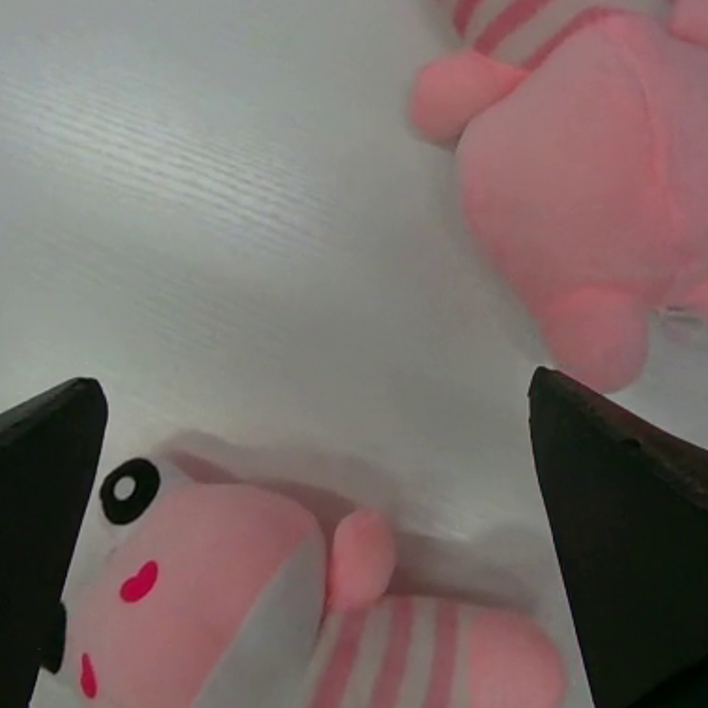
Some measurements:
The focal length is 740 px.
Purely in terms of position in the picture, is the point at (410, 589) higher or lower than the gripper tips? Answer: lower
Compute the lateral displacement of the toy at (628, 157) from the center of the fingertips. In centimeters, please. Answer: right by 9.2
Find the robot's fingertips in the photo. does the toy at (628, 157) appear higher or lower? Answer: higher
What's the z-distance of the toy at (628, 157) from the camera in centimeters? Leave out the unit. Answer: 22.1
